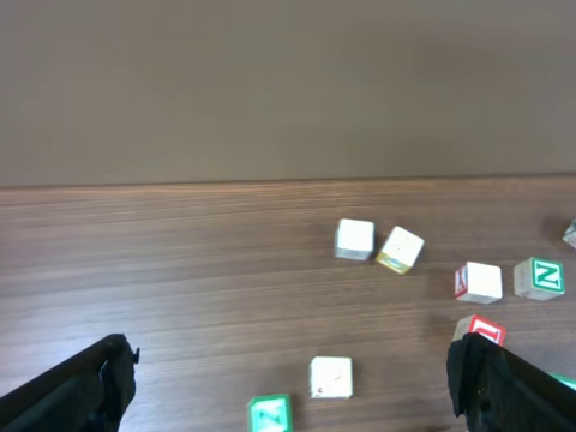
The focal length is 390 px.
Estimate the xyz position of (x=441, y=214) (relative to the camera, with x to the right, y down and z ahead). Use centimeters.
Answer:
(16.1, -0.2, 40.5)

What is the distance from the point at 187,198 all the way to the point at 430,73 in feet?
0.854

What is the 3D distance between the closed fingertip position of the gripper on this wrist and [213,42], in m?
0.224

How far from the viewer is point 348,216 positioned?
404 millimetres

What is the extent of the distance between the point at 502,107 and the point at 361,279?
0.196 meters

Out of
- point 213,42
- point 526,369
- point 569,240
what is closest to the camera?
point 526,369

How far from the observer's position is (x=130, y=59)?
0.875 ft

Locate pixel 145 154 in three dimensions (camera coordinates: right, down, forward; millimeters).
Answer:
(-134, -58, 370)

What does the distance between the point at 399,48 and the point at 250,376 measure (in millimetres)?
287

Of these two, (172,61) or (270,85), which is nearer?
(172,61)

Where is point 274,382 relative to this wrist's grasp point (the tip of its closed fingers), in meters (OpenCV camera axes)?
(-0.013, 0.111, 0.243)

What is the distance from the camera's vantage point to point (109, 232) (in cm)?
39.6

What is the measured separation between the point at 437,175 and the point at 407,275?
0.400ft

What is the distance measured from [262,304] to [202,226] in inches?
3.99

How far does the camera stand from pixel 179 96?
301 mm

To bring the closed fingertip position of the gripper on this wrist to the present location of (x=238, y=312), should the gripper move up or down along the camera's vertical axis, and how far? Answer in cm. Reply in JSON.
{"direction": "down", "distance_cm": 5.6}

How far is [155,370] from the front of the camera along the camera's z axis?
34.2 cm

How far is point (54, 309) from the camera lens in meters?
0.364

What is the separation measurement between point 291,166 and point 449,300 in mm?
203

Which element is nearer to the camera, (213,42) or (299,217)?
(213,42)

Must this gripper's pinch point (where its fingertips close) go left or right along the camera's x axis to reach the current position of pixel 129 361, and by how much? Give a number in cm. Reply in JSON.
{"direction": "left", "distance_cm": 4.0}

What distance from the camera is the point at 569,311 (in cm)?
36.3

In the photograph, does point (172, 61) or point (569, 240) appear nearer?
point (172, 61)

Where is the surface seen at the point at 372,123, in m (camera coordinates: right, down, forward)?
(0.074, -0.081, 0.339)

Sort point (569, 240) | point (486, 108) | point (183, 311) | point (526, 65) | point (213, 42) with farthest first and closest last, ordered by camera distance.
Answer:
1. point (569, 240)
2. point (183, 311)
3. point (486, 108)
4. point (526, 65)
5. point (213, 42)

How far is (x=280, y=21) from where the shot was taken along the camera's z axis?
24.3 cm

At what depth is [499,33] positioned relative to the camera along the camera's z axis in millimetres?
255
